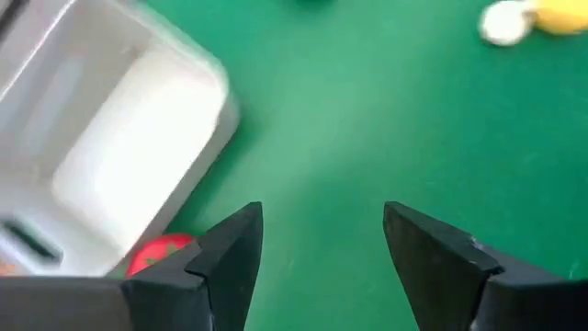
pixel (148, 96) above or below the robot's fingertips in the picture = above
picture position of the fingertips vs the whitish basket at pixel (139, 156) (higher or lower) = lower
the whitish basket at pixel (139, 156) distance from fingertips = 9 in
